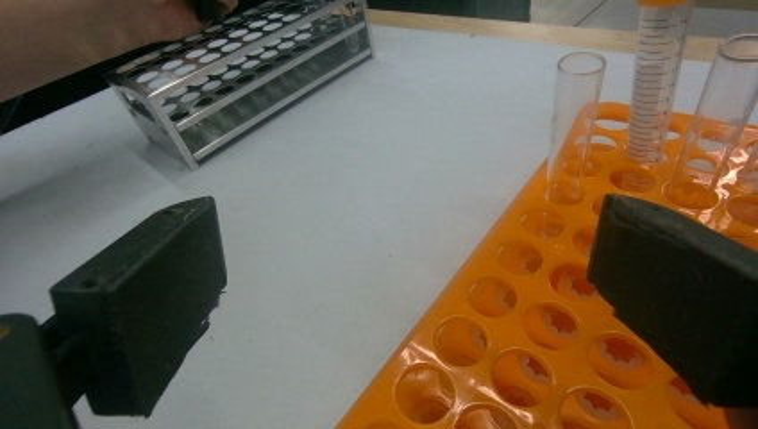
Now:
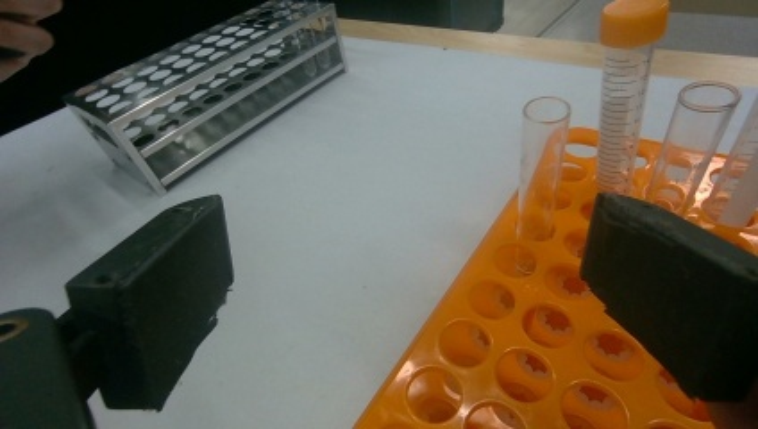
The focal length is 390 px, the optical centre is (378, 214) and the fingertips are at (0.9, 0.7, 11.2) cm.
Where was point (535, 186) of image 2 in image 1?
[565, 154]
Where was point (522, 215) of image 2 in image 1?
[551, 182]
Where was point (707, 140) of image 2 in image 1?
[744, 97]
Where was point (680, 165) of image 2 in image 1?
[712, 136]
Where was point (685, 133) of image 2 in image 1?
[720, 96]
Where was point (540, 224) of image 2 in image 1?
[569, 190]
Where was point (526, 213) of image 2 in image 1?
[555, 180]
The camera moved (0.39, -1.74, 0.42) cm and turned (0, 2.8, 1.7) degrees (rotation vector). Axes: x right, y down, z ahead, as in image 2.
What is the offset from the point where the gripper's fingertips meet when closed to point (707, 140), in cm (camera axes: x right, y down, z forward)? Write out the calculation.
In image 1: (744, 97)
Lens distortion: small
Without the rotation = (744, 97) rotated by (0, -2.8, -1.7) degrees = (706, 92)
Parallax in y = 92 - 140 = -48 px
Pixels from centre = 92 - 214 = -122 px
Depth = (focal length * move down - pixels from centre * move ahead) / parallax = (390 * (-1.74) - (-122) * 0.42) / (-48) = (-678.6 - (-51.24)) / (-48) = -627.36 / (-48) = 13.1 cm
Right of the camera = (x - centre x) * depth / focal length = (707 - 378) * 13.1 / 390 = 11.1 cm
Down from the camera = (y - centre y) * depth / focal length = (140 - 214) * 13.1 / 390 = -2.5 cm
From the fingertips = (right, down, depth) - fingertips = (11.1, -2.5, 13.1) - (0.9, 0.7, 11.2) = (10.2, -3.2, 1.9) cm
Between the fingers? no
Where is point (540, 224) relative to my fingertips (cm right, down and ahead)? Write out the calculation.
In image 1: (569, 190)
Lens distortion: small
Without the rotation = (569, 190) rotated by (0, -2.8, -1.7) degrees = (545, 185)
Parallax in y = 185 - 224 = -39 px
Pixels from centre = 185 - 214 = -29 px
Depth = (focal length * move down - pixels from centre * move ahead) / parallax = (390 * (-1.74) - (-29) * 0.42) / (-39) = (-678.6 - (-12.18)) / (-39) = -666.42 / (-39) = 17.1 cm
Right of the camera = (x - centre x) * depth / focal length = (540 - 378) * 17.1 / 390 = 7.1 cm
Down from the camera = (y - centre y) * depth / focal length = (224 - 214) * 17.1 / 390 = 0.4 cm
From the fingertips = (right, down, depth) - fingertips = (7.1, 0.4, 17.1) - (0.9, 0.7, 11.2) = (6.2, -0.3, 5.9) cm
Between the fingers? no
